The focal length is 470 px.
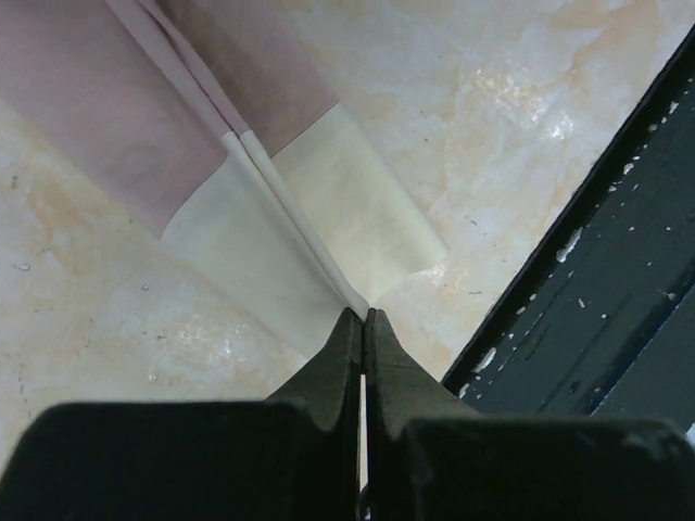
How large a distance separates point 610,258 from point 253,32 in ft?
0.578

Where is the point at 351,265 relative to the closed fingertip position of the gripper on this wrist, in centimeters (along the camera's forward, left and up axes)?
(4.9, 0.4, 1.7)

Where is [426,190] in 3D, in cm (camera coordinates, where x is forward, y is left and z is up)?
(19.2, -3.3, 2.9)

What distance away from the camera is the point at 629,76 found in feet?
0.611

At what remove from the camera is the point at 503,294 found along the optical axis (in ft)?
0.686

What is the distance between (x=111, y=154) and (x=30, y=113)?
0.030 meters

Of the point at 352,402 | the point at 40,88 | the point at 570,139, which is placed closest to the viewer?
the point at 352,402

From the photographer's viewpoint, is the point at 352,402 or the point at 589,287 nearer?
the point at 352,402

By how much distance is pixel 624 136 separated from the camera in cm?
19.3

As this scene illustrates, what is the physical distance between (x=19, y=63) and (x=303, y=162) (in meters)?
0.103

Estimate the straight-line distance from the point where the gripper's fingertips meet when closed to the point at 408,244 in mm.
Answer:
58

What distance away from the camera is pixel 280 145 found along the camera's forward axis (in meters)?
0.184

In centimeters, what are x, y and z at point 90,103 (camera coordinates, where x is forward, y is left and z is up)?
(17.0, 9.2, 5.6)

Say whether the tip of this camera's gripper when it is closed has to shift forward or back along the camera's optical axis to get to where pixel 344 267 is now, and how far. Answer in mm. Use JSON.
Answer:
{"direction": "forward", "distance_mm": 49}

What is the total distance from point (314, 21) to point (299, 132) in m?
0.040

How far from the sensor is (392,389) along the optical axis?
8.5 centimetres

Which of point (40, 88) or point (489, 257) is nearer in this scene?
point (40, 88)

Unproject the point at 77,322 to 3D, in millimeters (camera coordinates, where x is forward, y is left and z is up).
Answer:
(195, 110, -26)

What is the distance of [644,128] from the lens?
0.193m

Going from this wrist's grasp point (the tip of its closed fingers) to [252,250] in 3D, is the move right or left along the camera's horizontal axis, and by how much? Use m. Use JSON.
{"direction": "left", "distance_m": 0.045}

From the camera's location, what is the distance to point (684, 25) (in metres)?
0.182

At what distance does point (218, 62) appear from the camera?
174mm

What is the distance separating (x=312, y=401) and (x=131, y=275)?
14.0 centimetres

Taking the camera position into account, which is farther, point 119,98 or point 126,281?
point 126,281

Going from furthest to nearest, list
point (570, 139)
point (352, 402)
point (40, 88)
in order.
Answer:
point (570, 139) → point (40, 88) → point (352, 402)

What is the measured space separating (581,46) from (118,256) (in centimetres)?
20.2

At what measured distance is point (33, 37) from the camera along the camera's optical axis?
0.534 feet
